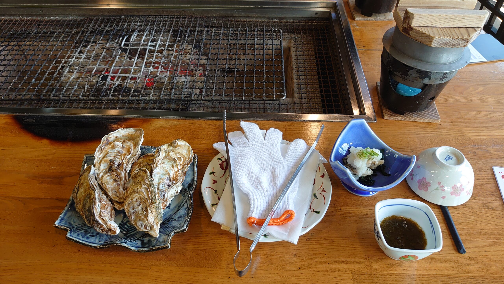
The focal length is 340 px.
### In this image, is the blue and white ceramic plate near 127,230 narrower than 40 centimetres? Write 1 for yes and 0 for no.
1

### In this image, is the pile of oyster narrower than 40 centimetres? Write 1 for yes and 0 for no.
1

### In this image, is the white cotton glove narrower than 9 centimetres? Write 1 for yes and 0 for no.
0

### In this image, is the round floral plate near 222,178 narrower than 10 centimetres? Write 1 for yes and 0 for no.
0

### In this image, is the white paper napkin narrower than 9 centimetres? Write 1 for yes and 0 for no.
0

